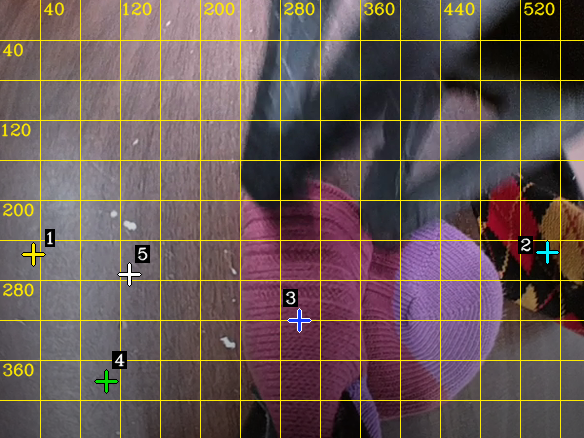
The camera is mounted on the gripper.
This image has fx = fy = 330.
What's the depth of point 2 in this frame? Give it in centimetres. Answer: 11.9
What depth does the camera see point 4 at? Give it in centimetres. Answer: 8.3
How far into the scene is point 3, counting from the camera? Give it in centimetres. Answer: 7.6
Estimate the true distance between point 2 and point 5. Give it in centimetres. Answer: 17.1
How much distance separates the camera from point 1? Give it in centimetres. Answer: 8.7
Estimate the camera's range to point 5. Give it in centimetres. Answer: 9.6
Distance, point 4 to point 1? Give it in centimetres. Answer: 4.8
